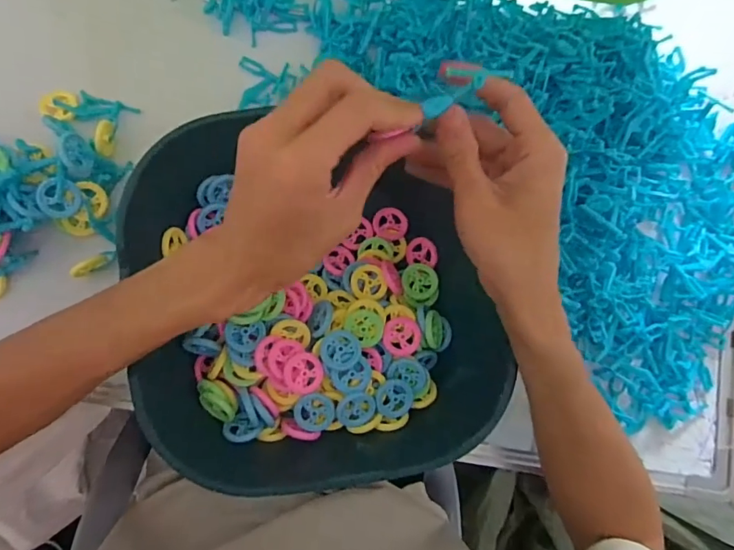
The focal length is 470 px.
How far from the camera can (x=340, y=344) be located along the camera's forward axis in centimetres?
33.7

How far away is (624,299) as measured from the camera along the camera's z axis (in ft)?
1.362

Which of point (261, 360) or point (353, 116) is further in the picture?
point (261, 360)

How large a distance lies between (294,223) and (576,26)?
368 millimetres

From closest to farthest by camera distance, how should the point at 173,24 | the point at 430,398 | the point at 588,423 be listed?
the point at 588,423
the point at 430,398
the point at 173,24

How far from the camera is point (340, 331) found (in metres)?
0.347

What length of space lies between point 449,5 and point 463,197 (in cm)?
23.8

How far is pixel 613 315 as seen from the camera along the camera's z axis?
414 mm

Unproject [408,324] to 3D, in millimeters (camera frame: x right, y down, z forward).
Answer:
(31, 38, 362)

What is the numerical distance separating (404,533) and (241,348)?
0.215m

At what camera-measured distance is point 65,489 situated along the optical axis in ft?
1.499

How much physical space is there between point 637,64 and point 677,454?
13.42 inches

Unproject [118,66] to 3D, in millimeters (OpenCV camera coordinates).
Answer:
(-216, -181, 394)

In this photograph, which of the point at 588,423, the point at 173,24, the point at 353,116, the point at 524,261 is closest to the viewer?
the point at 353,116

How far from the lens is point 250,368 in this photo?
333 millimetres

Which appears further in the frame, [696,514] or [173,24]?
[696,514]

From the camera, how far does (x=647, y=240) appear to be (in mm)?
436

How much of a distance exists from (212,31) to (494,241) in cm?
32.2

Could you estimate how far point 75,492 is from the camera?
46.9cm

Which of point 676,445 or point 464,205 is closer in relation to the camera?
point 464,205

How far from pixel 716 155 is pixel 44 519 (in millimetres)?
751

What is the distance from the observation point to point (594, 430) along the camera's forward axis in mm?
312

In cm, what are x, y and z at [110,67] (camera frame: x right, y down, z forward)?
(-22.4, -18.0, 39.3)
